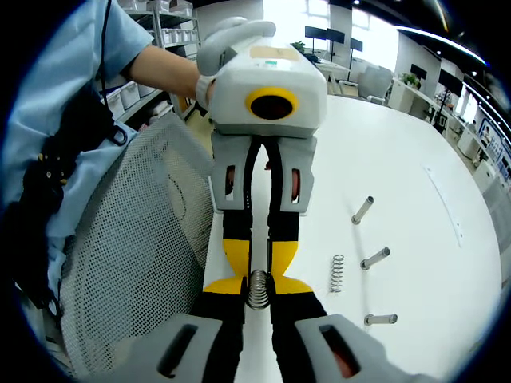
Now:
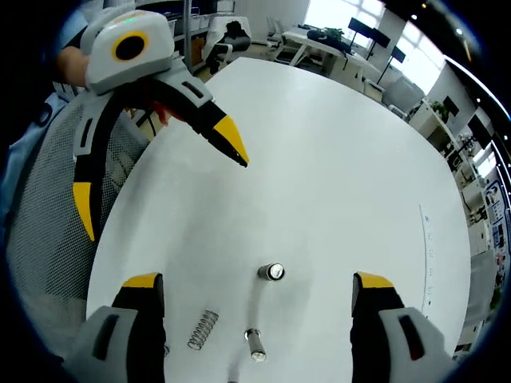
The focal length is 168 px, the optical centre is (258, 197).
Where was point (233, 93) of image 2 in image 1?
hidden
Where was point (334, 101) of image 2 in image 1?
[335, 111]
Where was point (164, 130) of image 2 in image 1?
hidden
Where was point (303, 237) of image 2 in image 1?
[363, 195]
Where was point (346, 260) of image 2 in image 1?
[392, 202]
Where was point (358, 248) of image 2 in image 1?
[394, 195]
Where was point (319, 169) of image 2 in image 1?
[351, 157]
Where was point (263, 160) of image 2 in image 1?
[319, 160]
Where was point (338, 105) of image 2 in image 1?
[339, 113]
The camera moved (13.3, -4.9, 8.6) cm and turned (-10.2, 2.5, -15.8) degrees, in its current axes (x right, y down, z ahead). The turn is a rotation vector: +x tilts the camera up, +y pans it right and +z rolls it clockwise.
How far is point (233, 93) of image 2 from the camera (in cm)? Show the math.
Match in image 1: hidden, so can't triangulate
Depth by eye ≈ 32.1 cm
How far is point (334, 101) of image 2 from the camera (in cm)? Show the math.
Match in image 1: (335, 111)
Lens distortion: too large to triangulate
Depth by eye ≈ 37.3 cm
